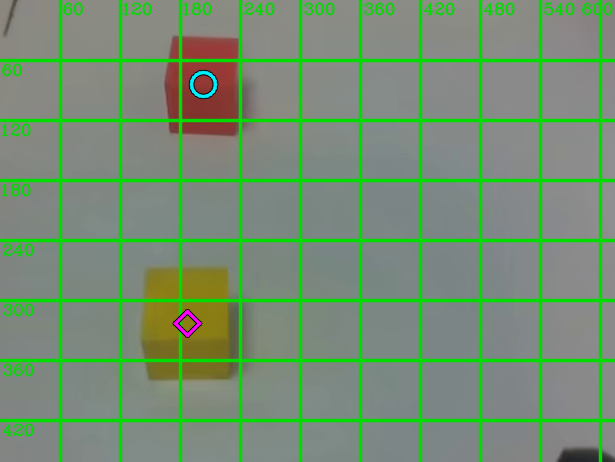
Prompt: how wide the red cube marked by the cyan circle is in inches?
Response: Roughly 1.6 in

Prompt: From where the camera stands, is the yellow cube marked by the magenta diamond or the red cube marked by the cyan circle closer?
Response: The yellow cube

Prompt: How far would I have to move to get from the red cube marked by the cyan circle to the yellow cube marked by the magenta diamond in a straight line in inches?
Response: Roughly 6.4 in

